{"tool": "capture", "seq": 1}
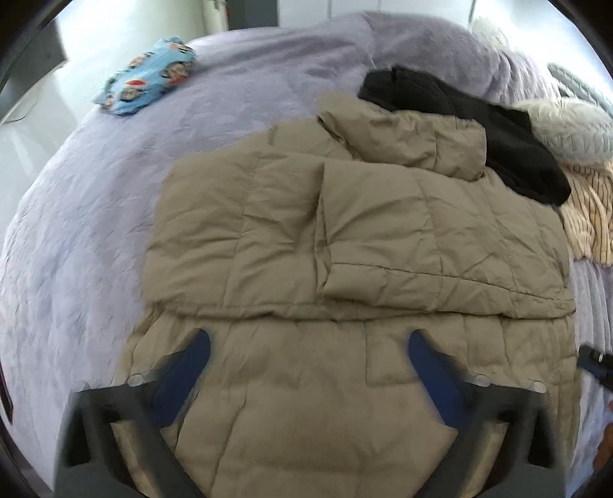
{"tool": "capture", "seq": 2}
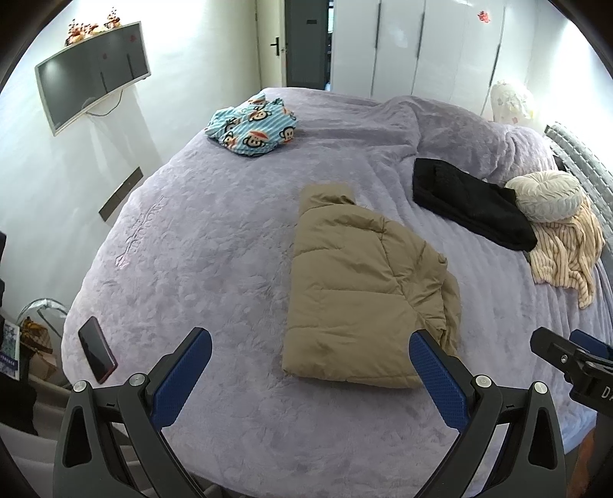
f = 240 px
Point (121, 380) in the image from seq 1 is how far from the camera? ~147mm
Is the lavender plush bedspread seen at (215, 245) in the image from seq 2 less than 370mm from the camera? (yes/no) no
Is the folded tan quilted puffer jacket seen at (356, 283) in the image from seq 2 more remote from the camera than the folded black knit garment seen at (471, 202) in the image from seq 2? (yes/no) no
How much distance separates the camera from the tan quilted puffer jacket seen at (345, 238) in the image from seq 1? ~189mm
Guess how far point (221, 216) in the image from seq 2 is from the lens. ~563mm
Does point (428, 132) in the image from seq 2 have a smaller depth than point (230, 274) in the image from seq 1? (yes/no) no
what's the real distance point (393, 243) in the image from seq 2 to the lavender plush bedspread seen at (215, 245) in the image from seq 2 ~380mm
